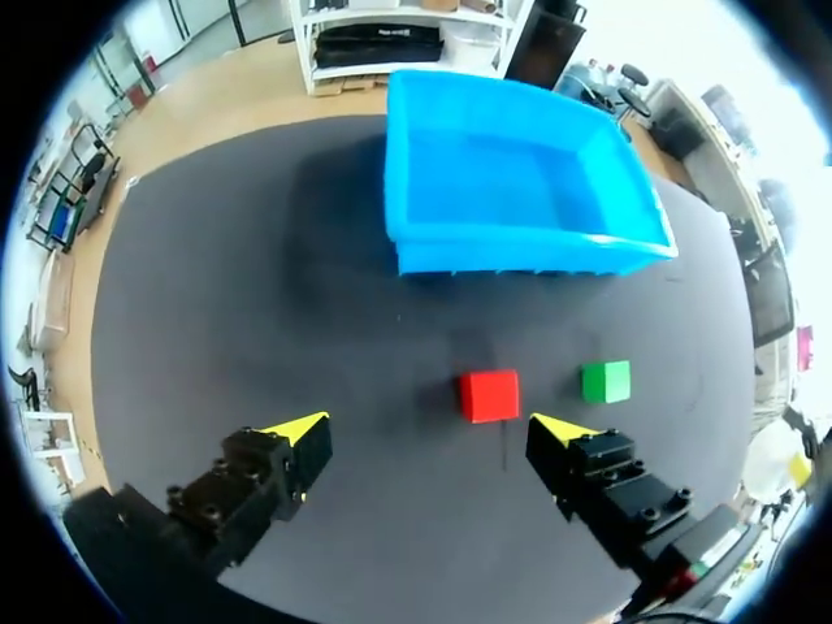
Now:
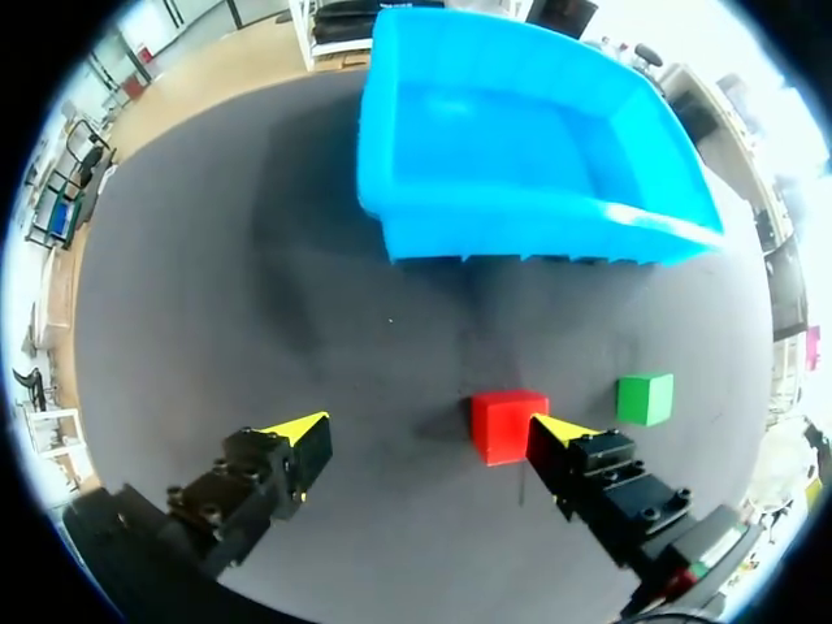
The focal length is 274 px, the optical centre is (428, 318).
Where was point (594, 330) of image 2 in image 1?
[558, 328]
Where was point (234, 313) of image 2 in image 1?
[271, 312]
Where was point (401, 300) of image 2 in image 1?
[406, 304]
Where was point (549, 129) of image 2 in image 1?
[524, 167]
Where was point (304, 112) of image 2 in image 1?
[325, 149]
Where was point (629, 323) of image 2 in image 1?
[590, 322]
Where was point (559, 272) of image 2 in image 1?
[529, 282]
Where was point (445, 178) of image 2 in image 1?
[439, 212]
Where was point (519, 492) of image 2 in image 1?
[502, 459]
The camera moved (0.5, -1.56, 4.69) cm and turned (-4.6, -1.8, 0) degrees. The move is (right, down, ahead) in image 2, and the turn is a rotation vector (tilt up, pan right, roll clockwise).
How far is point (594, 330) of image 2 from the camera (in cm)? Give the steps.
Same point in image 1: (558, 328)
Lens distortion: too large to triangulate
Depth by eye ≈ 14.6 cm
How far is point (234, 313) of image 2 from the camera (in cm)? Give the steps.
Same point in image 1: (271, 312)
Lens distortion: too large to triangulate
Depth by eye ≈ 13.0 cm
